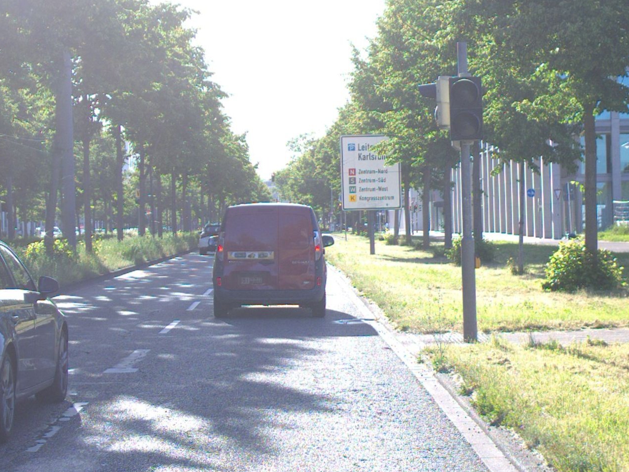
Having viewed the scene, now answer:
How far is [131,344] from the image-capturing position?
71.4 ft

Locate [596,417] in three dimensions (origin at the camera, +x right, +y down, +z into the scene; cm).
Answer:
(200, 128, 1213)

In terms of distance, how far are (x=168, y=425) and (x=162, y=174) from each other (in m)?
60.3

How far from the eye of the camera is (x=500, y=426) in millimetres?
12137

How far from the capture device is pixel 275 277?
2538cm

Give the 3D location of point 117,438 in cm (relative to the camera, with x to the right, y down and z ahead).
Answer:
(-141, 144, 1215)

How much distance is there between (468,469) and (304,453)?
126 centimetres

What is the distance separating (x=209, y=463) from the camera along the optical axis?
35.8 ft

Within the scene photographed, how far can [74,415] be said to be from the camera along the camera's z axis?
44.9 ft

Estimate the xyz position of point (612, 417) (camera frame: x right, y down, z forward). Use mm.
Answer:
(2121, 1279, 12147)

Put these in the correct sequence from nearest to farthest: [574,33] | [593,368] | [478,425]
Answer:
[478,425] < [593,368] < [574,33]

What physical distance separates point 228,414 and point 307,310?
11928 millimetres

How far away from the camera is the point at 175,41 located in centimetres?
4339

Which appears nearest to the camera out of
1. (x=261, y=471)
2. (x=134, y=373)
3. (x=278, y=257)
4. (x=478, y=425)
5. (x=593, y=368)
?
(x=261, y=471)

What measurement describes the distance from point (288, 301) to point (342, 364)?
667 centimetres

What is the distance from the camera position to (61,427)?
1287 cm

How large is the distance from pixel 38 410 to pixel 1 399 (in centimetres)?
164

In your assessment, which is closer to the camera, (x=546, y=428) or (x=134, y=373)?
(x=546, y=428)

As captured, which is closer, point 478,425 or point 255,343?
point 478,425

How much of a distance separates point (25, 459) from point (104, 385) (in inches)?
199

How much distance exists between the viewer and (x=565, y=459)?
999cm

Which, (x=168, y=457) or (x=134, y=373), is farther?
(x=134, y=373)

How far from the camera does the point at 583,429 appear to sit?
1140cm
